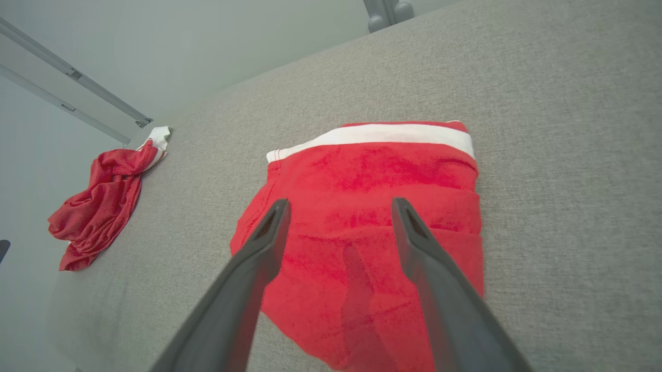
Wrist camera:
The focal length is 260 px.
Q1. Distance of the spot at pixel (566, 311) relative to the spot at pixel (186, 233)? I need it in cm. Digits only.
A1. 32.0

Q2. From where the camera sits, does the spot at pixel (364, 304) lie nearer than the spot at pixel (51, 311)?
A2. Yes

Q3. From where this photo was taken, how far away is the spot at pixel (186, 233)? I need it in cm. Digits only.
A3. 28.1

